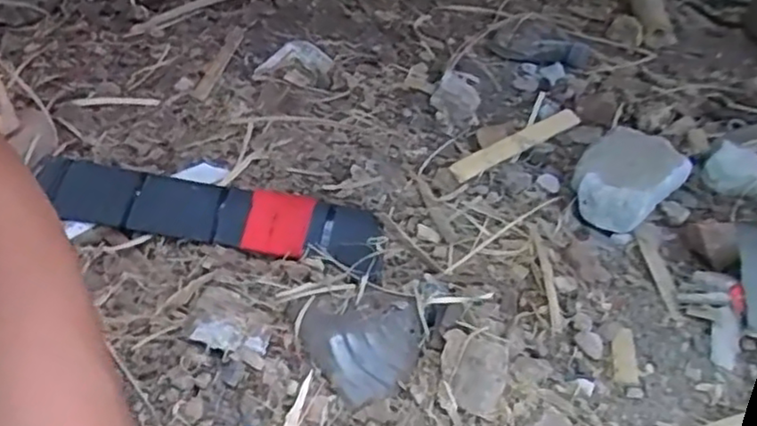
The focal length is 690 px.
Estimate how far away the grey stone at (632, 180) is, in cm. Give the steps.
Opposite edges: (582, 219), (667, 139)
Physical size ≈ 11.1 cm
Size in pixels = √((667 - 582)² + (219 - 139)²) = 117 px
Distance = focal length · physical size / size in pixels = 690 · 11.1 / 117 = 65.5 cm
